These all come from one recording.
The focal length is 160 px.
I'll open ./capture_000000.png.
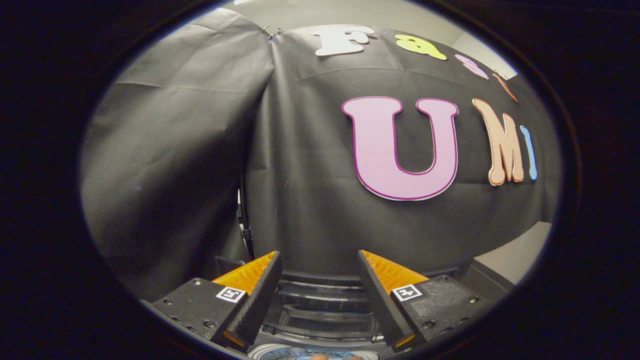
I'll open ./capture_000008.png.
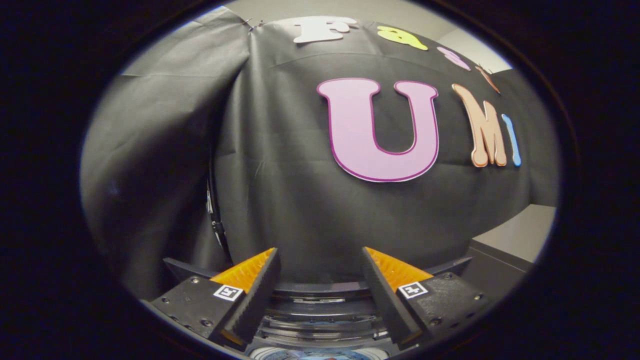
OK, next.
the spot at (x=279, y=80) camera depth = 34.1 cm
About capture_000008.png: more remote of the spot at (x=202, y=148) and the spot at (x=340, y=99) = The spot at (x=340, y=99)
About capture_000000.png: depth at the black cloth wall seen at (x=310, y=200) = 40.4 cm
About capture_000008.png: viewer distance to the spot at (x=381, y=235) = 36.7 cm
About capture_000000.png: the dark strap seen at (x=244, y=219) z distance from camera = 37.1 cm
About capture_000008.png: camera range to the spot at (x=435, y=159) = 33.3 cm
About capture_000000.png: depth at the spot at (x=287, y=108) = 39.4 cm
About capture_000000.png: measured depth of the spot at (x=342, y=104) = 37.4 cm
